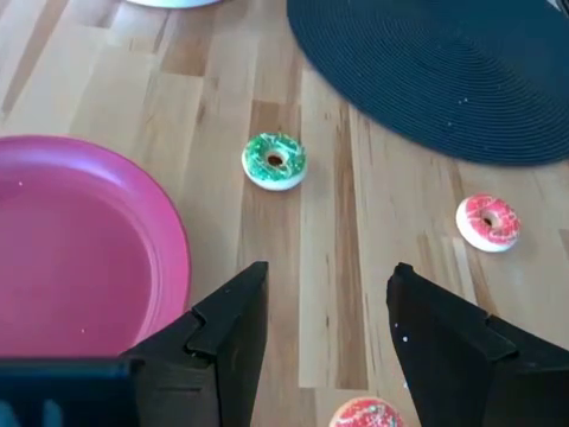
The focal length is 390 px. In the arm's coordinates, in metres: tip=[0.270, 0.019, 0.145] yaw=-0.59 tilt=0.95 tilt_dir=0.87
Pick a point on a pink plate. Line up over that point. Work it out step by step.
Pink plate: pixel (25, 255)
Spot straight below the gripper: (282, 384)
Error right in the picture ≈ -0.163 m
Error up in the picture ≈ 0.067 m
Picture right, in the arm's axes = (cos(yaw), sin(yaw)) = (cos(-0.59), sin(-0.59)) = (0.831, -0.556)
Picture up, in the arm's axes = (-sin(yaw), cos(yaw)) = (0.556, 0.831)
Move = error right × picture right + error up × picture up = -0.163 × (0.831, -0.556) + 0.067 × (0.556, 0.831) = (-0.098, 0.146) m
New position = tip + move = (0.270, 0.019) + (-0.098, 0.146) = (0.172, 0.165) m
Distance to move = √((-0.098)² + 0.146²) = 0.176 m
Already lined up (within 0.02 m)? 0.176 ≥ 0.02, so no
